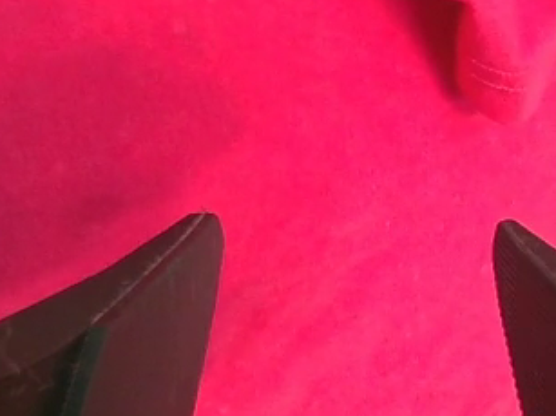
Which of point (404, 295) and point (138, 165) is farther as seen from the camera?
point (404, 295)

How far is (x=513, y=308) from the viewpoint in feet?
0.402

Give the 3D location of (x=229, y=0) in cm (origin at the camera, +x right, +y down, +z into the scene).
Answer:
(-1.1, -4.8, 16.2)

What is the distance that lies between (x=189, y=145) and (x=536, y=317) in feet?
0.309

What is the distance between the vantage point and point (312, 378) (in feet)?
0.736

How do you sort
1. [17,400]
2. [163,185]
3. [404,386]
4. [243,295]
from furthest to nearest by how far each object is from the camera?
[404,386] > [243,295] > [163,185] > [17,400]

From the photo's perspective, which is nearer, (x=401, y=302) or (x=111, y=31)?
(x=111, y=31)

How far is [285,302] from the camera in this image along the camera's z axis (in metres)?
0.207

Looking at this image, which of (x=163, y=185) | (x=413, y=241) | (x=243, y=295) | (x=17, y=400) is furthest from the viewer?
(x=413, y=241)

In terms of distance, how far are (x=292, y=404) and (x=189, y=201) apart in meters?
0.081

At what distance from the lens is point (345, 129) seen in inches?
7.68

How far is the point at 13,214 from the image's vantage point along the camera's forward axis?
0.514 ft

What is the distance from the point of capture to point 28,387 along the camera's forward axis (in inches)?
2.76

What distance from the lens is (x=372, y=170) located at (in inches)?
8.13

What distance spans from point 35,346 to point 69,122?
0.262 ft

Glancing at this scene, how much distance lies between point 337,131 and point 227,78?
3.9cm

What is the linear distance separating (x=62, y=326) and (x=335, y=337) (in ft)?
0.466

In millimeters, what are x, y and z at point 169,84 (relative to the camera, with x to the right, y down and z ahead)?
(-24, -28, 163)

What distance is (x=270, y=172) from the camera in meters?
0.187

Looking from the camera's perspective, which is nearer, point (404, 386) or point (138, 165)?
point (138, 165)

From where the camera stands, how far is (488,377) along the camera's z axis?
0.278m

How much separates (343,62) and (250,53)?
0.028 m

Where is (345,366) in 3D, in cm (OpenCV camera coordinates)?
(2.2, 5.0, 23.1)
